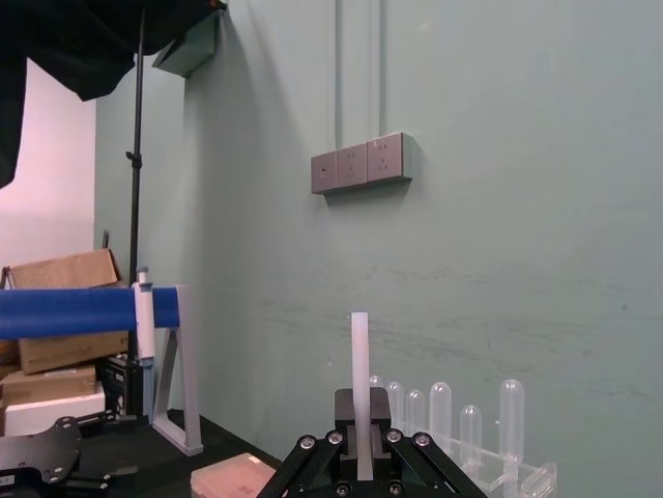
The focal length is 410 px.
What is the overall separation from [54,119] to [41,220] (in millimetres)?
597

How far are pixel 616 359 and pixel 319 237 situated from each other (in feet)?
2.118

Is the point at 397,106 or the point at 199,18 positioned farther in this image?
the point at 199,18

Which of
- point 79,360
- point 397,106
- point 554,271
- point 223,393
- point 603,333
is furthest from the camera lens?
point 79,360

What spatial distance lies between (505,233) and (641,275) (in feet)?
0.648

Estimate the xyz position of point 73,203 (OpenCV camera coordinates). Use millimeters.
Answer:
(-1559, -308, 2402)

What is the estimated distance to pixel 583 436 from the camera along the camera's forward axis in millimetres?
583

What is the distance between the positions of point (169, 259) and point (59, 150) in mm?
1362

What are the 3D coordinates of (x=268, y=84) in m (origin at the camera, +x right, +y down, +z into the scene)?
(-0.194, -0.497, 1.181)

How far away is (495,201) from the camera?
0.692m

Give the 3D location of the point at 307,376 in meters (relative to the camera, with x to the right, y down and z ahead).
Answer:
(-0.071, 0.300, 1.017)

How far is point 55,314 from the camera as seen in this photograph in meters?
0.580

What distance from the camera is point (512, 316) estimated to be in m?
0.664

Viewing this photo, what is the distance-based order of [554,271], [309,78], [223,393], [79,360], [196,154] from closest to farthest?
[554,271] → [309,78] → [223,393] → [196,154] → [79,360]

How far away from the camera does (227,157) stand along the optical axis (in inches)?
52.49

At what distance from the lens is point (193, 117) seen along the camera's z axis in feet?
5.006

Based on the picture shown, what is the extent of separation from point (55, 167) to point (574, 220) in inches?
105.69

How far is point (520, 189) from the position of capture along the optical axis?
2.173 ft

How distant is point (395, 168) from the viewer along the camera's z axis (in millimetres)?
809

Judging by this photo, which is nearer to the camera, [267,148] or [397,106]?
[397,106]

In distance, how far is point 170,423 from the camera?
2.467 feet

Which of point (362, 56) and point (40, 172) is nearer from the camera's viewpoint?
point (362, 56)

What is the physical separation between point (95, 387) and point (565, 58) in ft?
6.156
